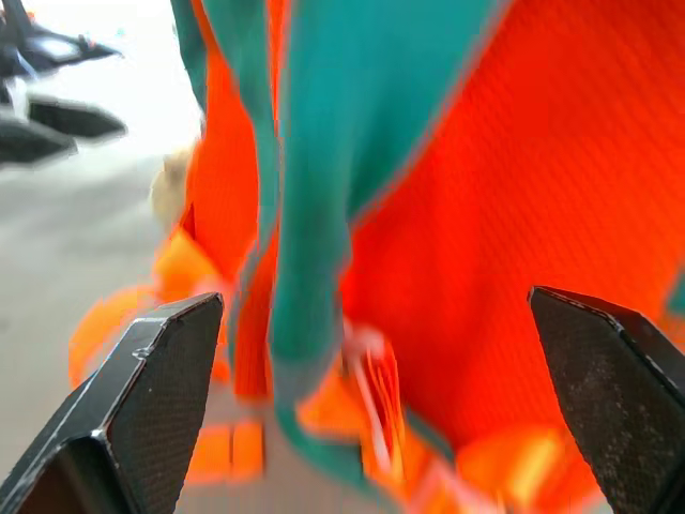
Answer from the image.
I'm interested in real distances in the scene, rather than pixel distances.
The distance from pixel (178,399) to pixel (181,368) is 0.2 in.
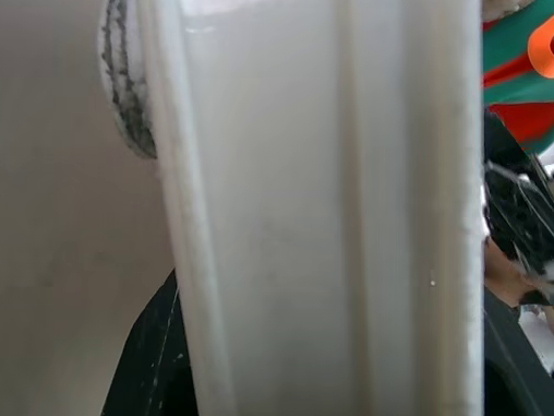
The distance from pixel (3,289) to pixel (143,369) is 4.0 in.
